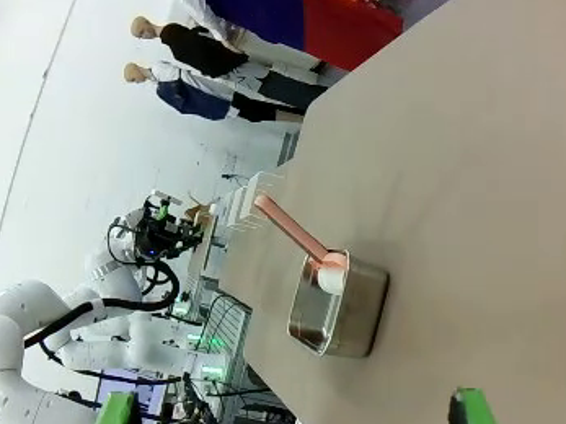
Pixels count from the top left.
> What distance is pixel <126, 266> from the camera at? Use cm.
137.6 cm
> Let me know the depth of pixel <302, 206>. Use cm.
113.1 cm
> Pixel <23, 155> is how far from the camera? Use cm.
424.0 cm
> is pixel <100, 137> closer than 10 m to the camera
Yep
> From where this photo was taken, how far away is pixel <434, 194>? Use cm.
62.1 cm
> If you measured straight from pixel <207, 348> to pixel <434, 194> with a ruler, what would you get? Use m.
2.286 m
